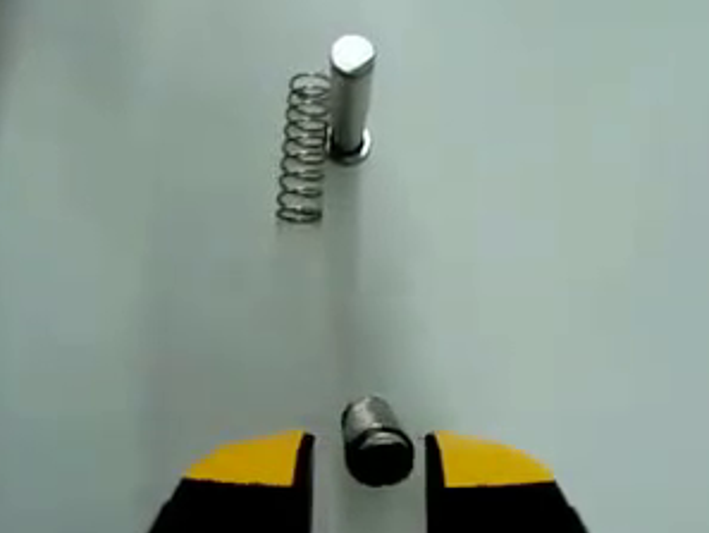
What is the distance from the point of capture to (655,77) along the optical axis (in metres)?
0.19

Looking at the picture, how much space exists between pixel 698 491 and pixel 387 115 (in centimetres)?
19.8

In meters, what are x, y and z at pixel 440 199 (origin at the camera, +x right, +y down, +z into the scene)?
(0.030, -0.023, 0.172)

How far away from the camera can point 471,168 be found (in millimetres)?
175

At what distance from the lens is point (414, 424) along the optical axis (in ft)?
0.52

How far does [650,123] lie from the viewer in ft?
0.59

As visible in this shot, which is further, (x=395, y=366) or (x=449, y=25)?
(x=449, y=25)

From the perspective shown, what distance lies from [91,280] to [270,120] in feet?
0.29

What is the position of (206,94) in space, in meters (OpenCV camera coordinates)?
(-0.056, -0.063, 0.175)

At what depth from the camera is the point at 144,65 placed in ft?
0.58

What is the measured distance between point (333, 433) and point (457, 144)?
0.11m

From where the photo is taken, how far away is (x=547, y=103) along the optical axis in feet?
0.59

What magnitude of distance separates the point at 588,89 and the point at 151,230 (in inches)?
7.05

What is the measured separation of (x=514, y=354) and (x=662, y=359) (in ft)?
0.21

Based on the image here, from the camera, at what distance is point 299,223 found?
0.17 metres

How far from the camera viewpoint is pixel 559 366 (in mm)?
164

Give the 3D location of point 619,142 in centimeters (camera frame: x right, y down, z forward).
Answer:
(10.7, -4.8, 17.9)

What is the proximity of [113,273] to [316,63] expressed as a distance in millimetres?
108

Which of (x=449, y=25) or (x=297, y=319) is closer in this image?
(x=297, y=319)

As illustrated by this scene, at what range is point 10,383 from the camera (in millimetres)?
154
